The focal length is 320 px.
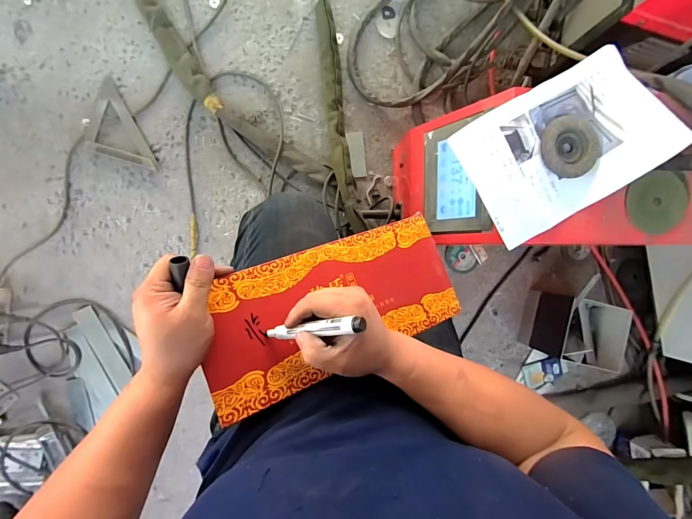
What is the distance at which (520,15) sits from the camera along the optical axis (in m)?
0.744

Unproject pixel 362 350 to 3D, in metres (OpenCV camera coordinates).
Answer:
(0.016, 0.087, 0.308)

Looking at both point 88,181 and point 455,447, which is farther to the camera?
point 88,181

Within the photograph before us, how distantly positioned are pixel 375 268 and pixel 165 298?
0.793 ft

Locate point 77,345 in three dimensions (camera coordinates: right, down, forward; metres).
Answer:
(-0.632, 0.203, 0.754)

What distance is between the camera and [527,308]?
921 mm

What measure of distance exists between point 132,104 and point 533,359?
128.3 cm

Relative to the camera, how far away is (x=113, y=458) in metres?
0.280

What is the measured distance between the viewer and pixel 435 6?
881 mm

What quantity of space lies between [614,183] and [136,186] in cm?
97.8

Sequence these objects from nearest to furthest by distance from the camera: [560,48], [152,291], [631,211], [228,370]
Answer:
[152,291] < [228,370] < [631,211] < [560,48]

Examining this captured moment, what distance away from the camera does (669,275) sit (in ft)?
2.548

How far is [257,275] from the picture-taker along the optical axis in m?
0.369

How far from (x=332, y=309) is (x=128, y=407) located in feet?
0.655

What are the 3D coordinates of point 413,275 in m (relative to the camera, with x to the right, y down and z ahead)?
(0.093, 0.021, 0.442)

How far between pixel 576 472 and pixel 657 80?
2.018ft

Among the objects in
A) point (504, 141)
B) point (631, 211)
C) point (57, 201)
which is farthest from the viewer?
point (57, 201)

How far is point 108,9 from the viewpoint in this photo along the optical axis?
79.4cm

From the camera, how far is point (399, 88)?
2.824 feet

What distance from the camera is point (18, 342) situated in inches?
29.31

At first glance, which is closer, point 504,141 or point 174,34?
point 504,141

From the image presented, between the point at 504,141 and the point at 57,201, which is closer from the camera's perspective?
the point at 504,141

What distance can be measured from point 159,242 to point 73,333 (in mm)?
282
